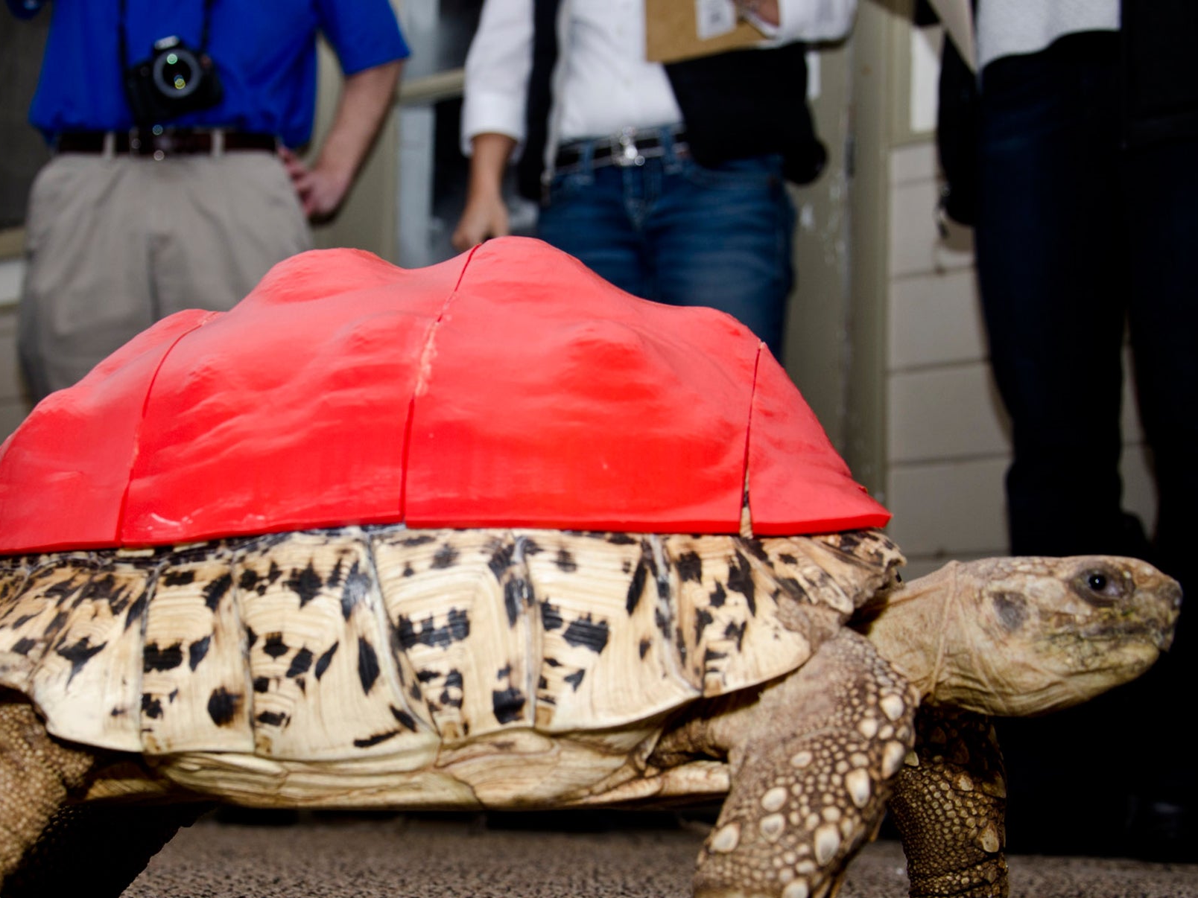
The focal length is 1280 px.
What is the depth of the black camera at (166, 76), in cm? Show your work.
Edge pixels: (125, 96), (215, 66)
Physical size ≈ 18.5 cm
Size in the image = sqrt((215 - 125)^2 + (96 - 66)^2) = 95 px
Depth = focal length * physical size / size in the image = 1280 * 18.5 / 95 = 249.3 cm
